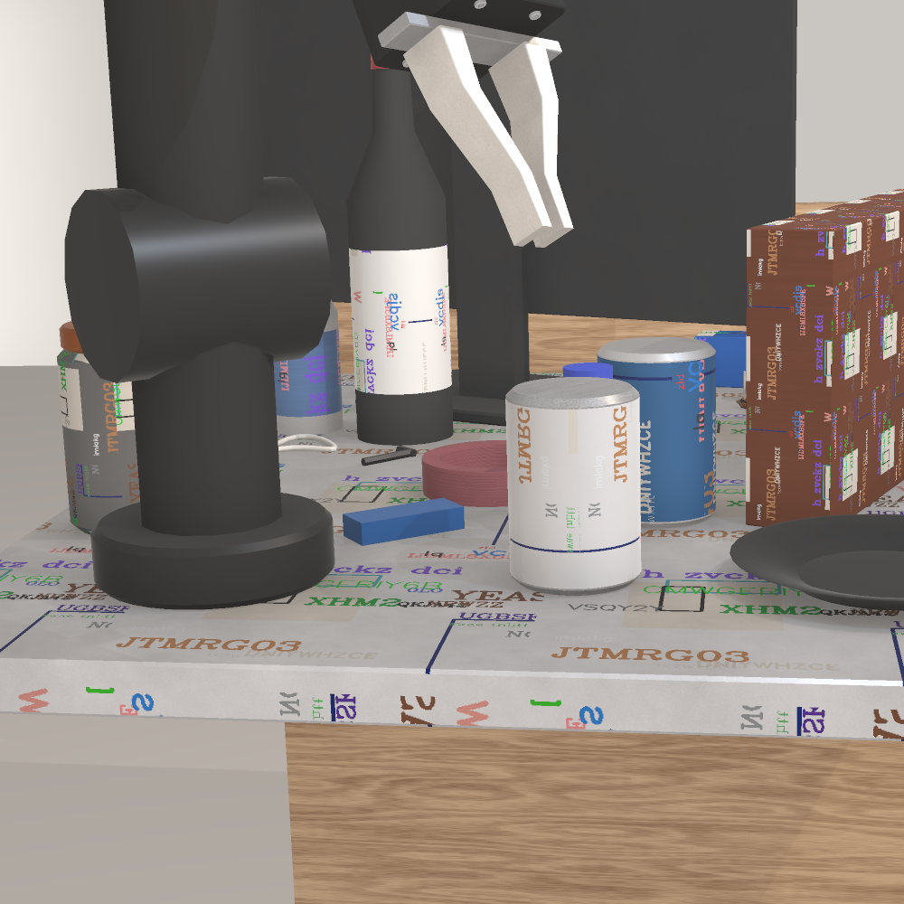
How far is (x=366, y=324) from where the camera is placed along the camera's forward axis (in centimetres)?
135.1

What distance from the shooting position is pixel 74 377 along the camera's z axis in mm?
1100

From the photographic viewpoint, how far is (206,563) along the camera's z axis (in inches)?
37.67

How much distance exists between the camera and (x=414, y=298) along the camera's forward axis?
52.69 inches

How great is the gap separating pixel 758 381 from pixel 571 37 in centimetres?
44.6

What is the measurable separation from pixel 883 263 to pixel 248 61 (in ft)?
1.406

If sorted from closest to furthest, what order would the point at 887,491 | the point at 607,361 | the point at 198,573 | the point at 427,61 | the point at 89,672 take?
the point at 427,61, the point at 89,672, the point at 198,573, the point at 607,361, the point at 887,491

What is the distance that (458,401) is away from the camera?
1.474 metres

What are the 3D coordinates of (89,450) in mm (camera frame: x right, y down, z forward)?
(-227, -1, 1106)

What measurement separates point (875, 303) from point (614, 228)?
1.134 feet

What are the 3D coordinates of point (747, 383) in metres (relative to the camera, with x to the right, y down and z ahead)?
(0.181, -0.042, 1.080)

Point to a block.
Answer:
[403, 521]

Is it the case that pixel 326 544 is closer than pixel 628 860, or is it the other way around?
pixel 326 544

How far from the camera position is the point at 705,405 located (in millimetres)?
1091

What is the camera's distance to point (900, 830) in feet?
5.666

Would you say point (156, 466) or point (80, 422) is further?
point (80, 422)

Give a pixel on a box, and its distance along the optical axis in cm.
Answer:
(824, 361), 105.2 cm

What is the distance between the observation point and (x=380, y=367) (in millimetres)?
1352

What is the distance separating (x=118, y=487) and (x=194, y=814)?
135.2cm
